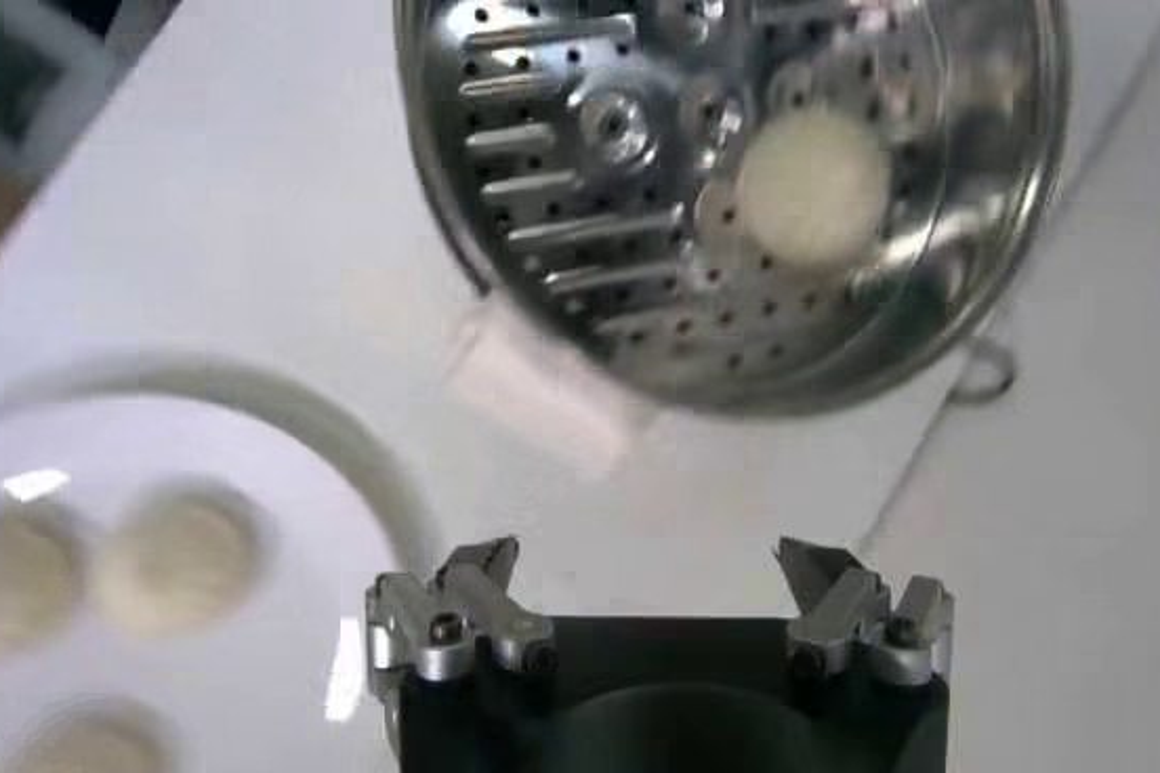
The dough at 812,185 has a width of 2.8 inches.
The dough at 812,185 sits 12.4 inches from the camera.
